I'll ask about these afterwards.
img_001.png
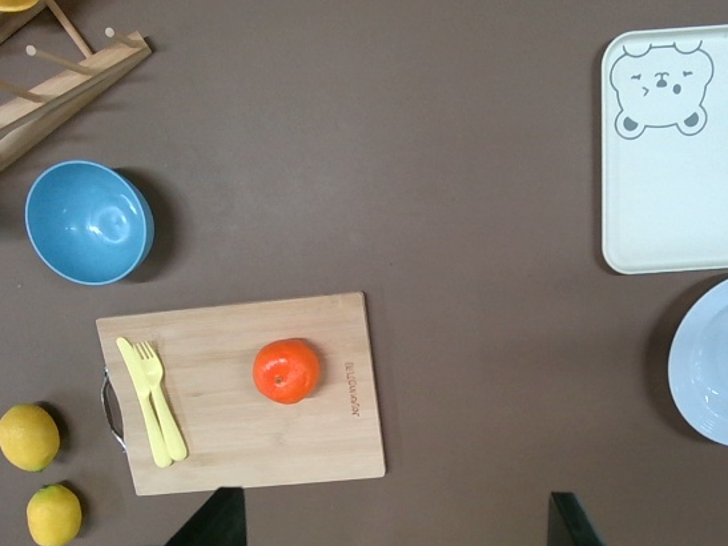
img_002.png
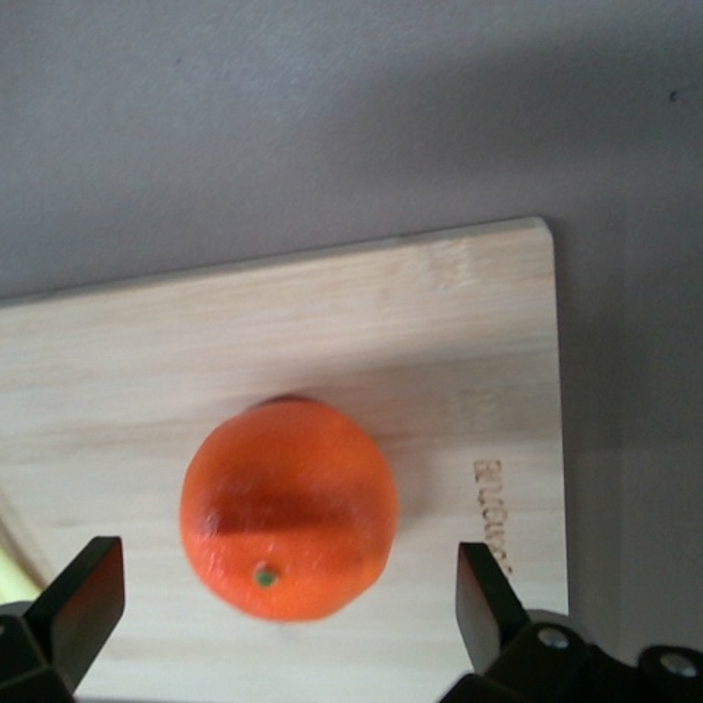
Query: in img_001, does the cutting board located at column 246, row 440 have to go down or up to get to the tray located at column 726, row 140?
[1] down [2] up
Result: 2
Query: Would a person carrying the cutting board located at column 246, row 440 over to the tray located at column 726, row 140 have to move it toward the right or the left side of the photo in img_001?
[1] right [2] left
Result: 1
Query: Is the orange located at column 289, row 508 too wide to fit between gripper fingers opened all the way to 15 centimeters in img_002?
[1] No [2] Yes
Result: 1
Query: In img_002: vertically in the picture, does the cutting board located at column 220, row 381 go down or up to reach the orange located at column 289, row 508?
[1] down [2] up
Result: 1
